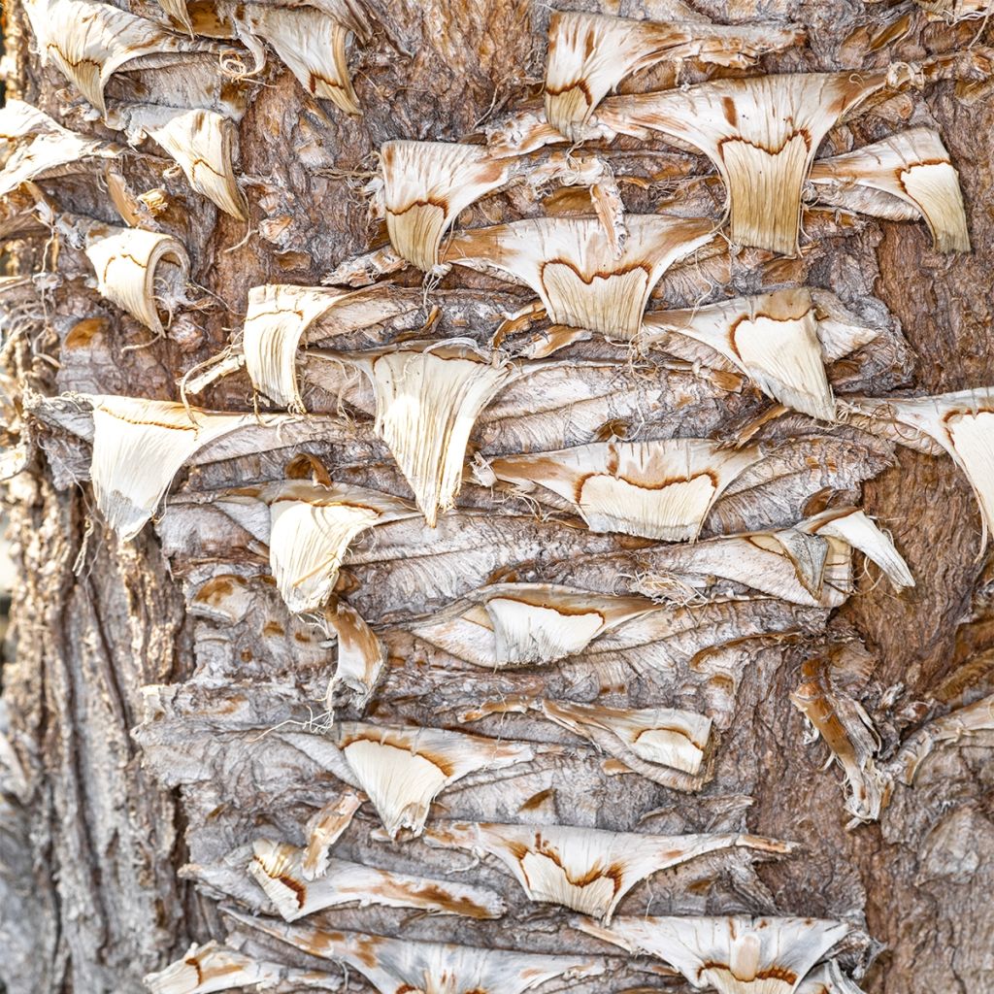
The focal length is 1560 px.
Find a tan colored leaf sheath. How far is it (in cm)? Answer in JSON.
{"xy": [584, 857], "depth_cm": 45.0}
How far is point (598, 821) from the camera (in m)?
0.459
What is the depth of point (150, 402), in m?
0.456
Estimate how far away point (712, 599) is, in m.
0.440
